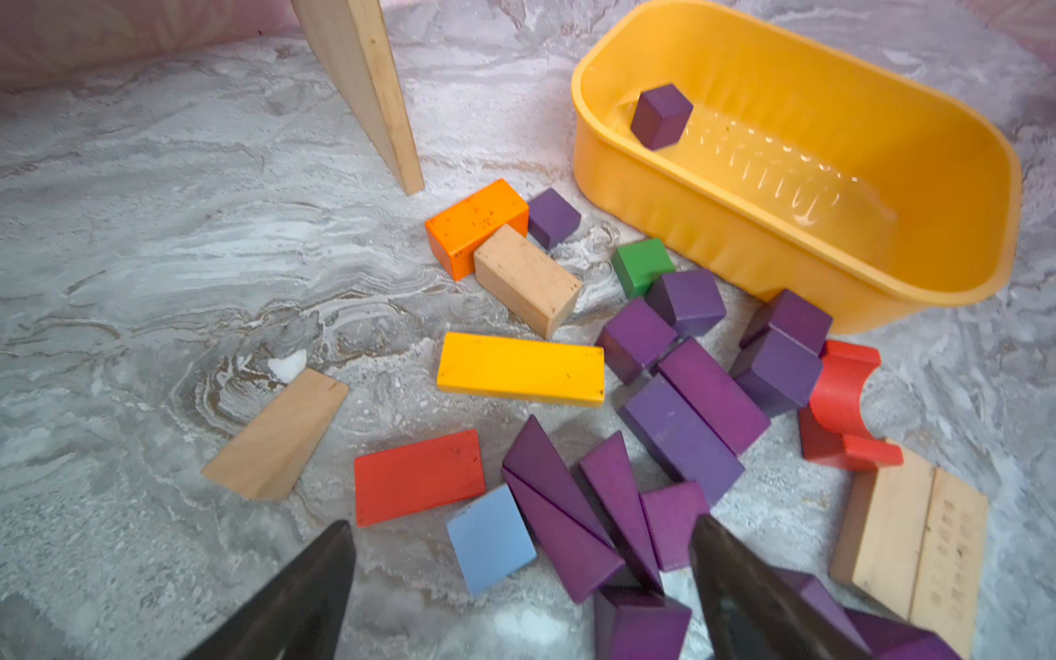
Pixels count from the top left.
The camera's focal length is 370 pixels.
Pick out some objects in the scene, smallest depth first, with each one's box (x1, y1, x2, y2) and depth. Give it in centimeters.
- purple block: [594, 587, 692, 660]; 14.1 cm
- blue block: [447, 485, 537, 596]; 15.6 cm
- purple block: [640, 481, 710, 571]; 16.3 cm
- wooden board: [909, 469, 988, 660]; 16.8 cm
- purple block: [580, 432, 663, 592]; 17.0 cm
- natural wooden block: [202, 369, 349, 501]; 17.3 cm
- orange block: [354, 430, 486, 527]; 17.7 cm
- purple block: [619, 376, 744, 508]; 19.0 cm
- purple block: [730, 329, 822, 417]; 19.1 cm
- purple block: [595, 298, 678, 384]; 19.8 cm
- purple block: [657, 339, 771, 457]; 19.9 cm
- yellow rectangular block: [437, 332, 604, 408]; 20.2 cm
- natural wooden block: [474, 225, 582, 339]; 20.6 cm
- purple block: [739, 289, 833, 355]; 20.7 cm
- purple block: [645, 269, 726, 337]; 20.8 cm
- orange block: [425, 179, 529, 281]; 21.9 cm
- green cube: [612, 239, 675, 299]; 23.3 cm
- purple block: [528, 188, 581, 250]; 24.5 cm
- purple block: [631, 84, 693, 150]; 26.6 cm
- yellow plastic bin: [572, 0, 1021, 333]; 27.7 cm

